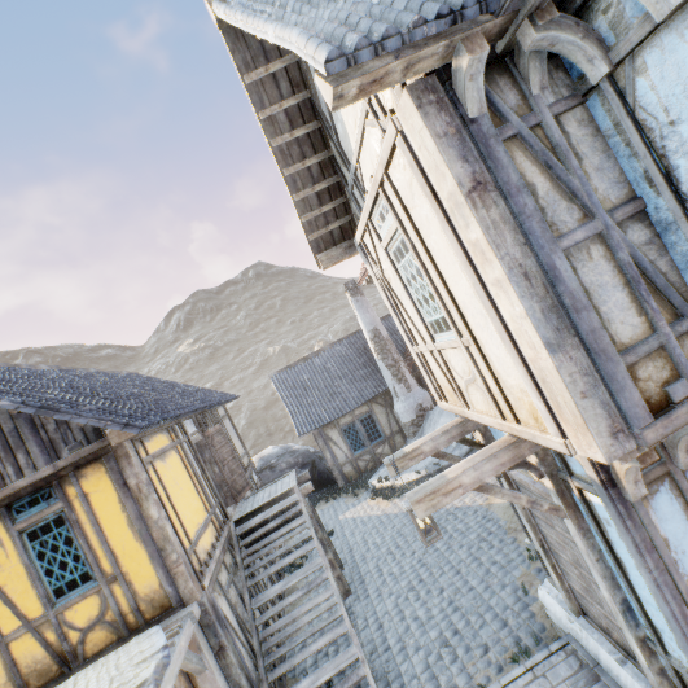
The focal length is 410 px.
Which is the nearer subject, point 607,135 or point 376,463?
point 607,135

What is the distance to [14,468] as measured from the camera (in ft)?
21.9

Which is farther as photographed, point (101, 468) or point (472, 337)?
point (101, 468)

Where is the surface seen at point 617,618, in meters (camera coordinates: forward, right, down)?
(4.22, 2.75, 2.75)

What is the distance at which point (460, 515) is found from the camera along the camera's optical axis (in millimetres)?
11626

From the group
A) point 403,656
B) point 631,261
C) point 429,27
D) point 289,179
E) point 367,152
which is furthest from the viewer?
point 403,656

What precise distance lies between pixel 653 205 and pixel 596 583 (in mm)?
3988

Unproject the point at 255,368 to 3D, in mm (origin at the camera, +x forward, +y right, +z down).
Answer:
(76640, -15948, 4299)

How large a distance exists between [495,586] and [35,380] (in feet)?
33.4

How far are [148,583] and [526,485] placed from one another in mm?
6111

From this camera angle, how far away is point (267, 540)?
385 inches

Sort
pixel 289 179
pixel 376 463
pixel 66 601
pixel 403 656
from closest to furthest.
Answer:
pixel 289 179 < pixel 66 601 < pixel 403 656 < pixel 376 463

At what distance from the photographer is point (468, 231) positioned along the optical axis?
9.95 feet

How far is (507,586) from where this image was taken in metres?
8.22

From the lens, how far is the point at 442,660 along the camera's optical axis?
742cm

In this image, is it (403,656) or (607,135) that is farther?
(403,656)

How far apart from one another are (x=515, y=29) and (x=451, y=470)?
3686mm

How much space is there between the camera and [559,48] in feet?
8.67

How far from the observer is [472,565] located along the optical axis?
30.7 feet

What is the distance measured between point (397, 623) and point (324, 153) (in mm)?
9185

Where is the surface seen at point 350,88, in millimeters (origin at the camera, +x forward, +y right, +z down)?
(2466, 42, -1573)

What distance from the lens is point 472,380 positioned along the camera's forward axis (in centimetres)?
463

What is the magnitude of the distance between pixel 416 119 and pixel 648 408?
262 cm
